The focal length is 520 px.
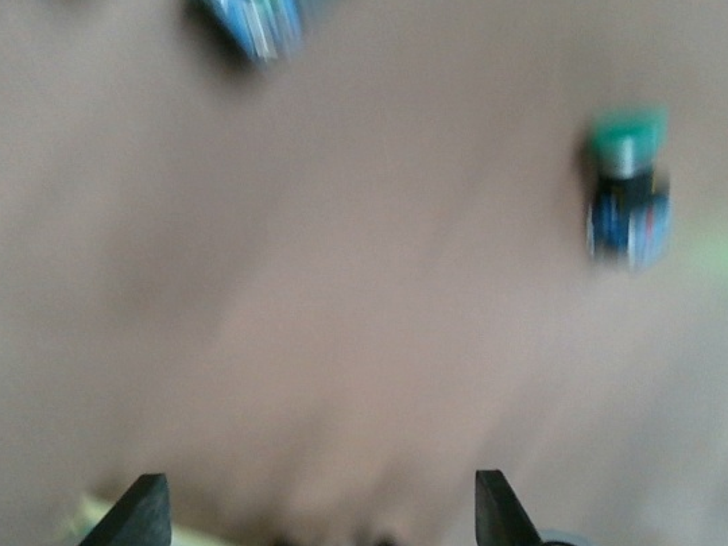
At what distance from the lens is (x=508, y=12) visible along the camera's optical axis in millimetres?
248

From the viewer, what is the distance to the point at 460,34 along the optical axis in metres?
0.239

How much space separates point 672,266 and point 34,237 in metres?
0.372

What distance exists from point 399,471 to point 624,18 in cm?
27.4

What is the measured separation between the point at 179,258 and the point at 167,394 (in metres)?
0.058

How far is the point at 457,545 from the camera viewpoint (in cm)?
32.3

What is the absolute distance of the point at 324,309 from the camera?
238 mm

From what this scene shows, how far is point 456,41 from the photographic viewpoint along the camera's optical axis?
9.39 inches

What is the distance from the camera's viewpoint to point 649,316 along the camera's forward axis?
36.0 cm

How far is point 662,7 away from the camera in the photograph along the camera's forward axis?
295 mm

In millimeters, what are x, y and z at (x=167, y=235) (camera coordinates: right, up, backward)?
(-75, 14, -199)

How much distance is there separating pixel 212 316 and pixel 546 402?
0.728 ft

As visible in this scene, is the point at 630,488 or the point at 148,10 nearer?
the point at 148,10

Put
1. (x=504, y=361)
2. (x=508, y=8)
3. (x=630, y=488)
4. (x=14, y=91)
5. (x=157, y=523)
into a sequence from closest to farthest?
(x=157, y=523)
(x=14, y=91)
(x=508, y=8)
(x=504, y=361)
(x=630, y=488)

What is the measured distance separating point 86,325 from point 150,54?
10.0 centimetres

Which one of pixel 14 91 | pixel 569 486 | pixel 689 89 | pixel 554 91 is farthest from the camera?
pixel 569 486

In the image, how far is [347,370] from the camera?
0.252 metres

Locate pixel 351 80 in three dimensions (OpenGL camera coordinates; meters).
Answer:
(-0.005, 0.080, -0.219)

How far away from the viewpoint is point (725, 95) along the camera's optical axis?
0.340m

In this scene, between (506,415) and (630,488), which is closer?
(506,415)

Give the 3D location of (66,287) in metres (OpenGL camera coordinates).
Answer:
(-0.108, -0.005, -0.186)

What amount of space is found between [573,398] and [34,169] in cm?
32.3

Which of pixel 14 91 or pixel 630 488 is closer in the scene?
pixel 14 91
